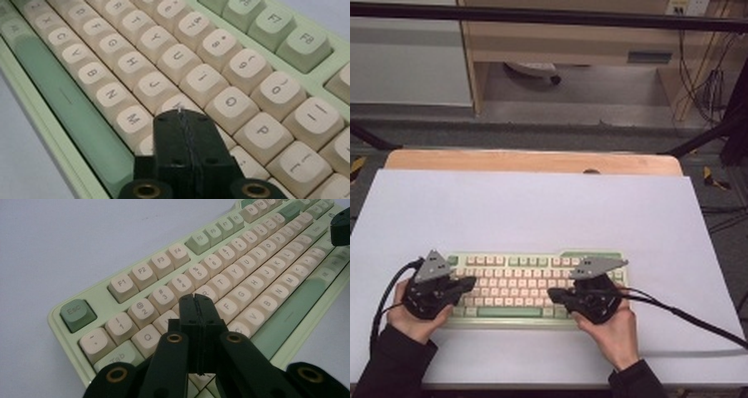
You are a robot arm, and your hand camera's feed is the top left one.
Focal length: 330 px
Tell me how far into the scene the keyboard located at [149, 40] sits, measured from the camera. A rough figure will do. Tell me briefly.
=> It's 18 cm away.
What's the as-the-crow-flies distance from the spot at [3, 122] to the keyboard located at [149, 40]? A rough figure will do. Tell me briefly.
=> I get 10 cm.
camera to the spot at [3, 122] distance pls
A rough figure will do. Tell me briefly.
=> Looks like 19 cm.
